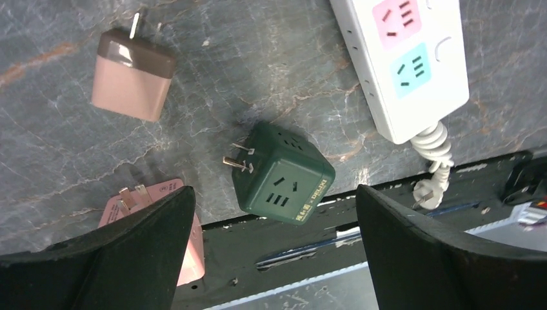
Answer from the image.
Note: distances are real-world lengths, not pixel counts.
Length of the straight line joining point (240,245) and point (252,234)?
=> ~0.018 metres
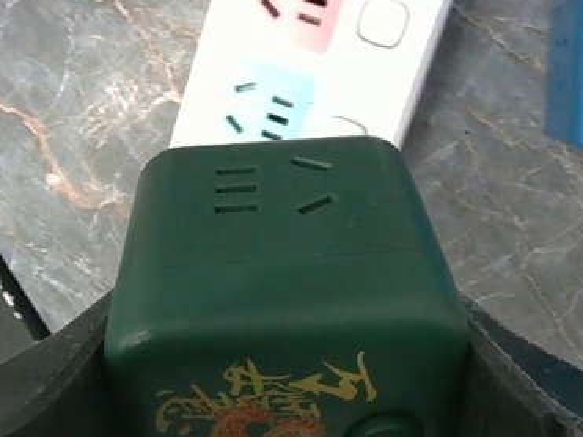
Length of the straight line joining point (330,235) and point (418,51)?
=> ~0.128 metres
